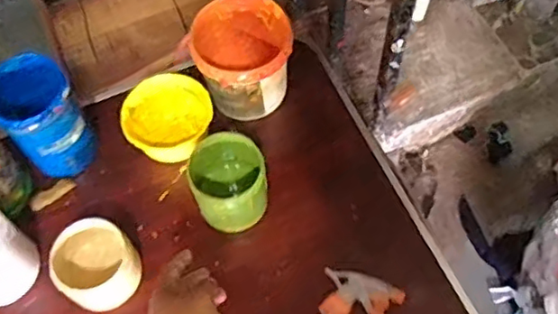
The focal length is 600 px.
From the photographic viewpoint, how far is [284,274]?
763 millimetres

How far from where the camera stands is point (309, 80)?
819 mm

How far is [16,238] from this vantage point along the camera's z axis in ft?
2.270

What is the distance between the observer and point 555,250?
1.162 meters

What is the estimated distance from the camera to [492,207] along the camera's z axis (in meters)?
1.483

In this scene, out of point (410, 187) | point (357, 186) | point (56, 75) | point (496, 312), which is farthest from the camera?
point (410, 187)

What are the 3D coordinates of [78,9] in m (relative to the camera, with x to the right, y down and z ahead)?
(-0.536, -0.395, 1.602)

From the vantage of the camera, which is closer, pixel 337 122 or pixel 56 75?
pixel 56 75

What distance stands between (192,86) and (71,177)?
0.662 feet

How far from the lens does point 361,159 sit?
0.783 m

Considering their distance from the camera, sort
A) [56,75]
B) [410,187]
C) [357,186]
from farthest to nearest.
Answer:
1. [410,187]
2. [357,186]
3. [56,75]

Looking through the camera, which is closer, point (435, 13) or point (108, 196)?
point (108, 196)

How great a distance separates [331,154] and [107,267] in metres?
0.318

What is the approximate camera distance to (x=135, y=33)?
1.548m

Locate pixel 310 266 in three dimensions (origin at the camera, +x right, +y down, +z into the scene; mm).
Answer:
(39, 138, 762)

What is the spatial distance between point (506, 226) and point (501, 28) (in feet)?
1.621

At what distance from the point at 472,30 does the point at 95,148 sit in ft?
3.503

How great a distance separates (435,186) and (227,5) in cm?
88.9

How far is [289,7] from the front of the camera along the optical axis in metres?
1.485

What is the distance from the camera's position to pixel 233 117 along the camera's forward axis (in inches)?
32.20

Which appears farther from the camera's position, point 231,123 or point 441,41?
point 441,41

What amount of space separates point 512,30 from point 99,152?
1125 mm

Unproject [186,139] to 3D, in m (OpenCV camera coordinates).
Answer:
(-0.122, -0.023, 0.790)
